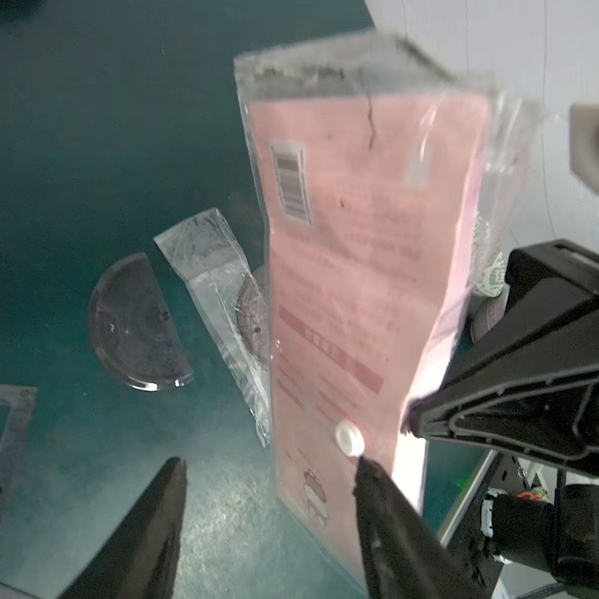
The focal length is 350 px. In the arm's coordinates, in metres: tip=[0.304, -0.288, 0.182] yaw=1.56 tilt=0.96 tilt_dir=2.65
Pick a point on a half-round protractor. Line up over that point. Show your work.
Half-round protractor: at (131, 328)
Spot straight below the gripper: (132, 447)
Error right in the picture ≈ -0.011 m
Error up in the picture ≈ 0.073 m
Picture right, in the arm's axes = (cos(yaw), sin(yaw)) = (cos(1.56), sin(1.56)) = (0.011, 1.000)
Picture up, in the arm's axes = (-sin(yaw), cos(yaw)) = (-1.000, 0.011)
Move = error right × picture right + error up × picture up = -0.011 × (0.011, 1.000) + 0.073 × (-1.000, 0.011) = (-0.073, -0.010) m
New position = tip + move = (0.304, -0.288) + (-0.073, -0.010) = (0.231, -0.298) m
Length of the move = √((-0.073)² + (-0.010)²) = 0.074 m
Lined up to begin with (within 0.02 m)? 0.074 ≥ 0.02, so no
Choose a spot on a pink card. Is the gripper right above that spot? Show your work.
Pink card: at (369, 169)
Spot straight below the gripper: (132, 447)
Error right in the picture ≈ 0.006 m
Error up in the picture ≈ 0.075 m
Picture right, in the arm's axes = (cos(yaw), sin(yaw)) = (cos(1.56), sin(1.56)) = (0.011, 1.000)
Picture up, in the arm's axes = (-sin(yaw), cos(yaw)) = (-1.000, 0.011)
Move = error right × picture right + error up × picture up = 0.006 × (0.011, 1.000) + 0.075 × (-1.000, 0.011) = (-0.075, 0.007) m
New position = tip + move = (0.304, -0.288) + (-0.075, 0.007) = (0.229, -0.281) m
Length of the move = √((-0.075)² + 0.007²) = 0.075 m
Lined up (within 0.02 m)? 0.075 ≥ 0.02, so no
